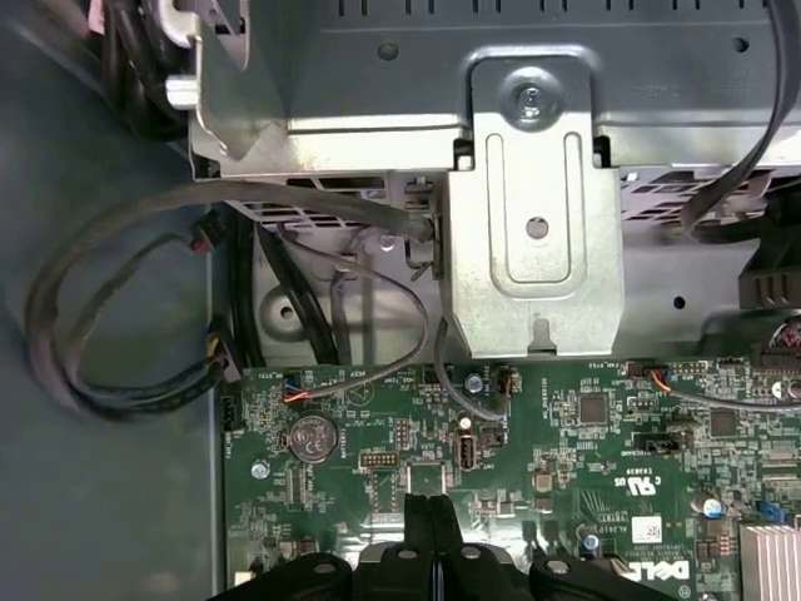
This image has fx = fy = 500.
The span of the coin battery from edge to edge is 2.1 centimeters.
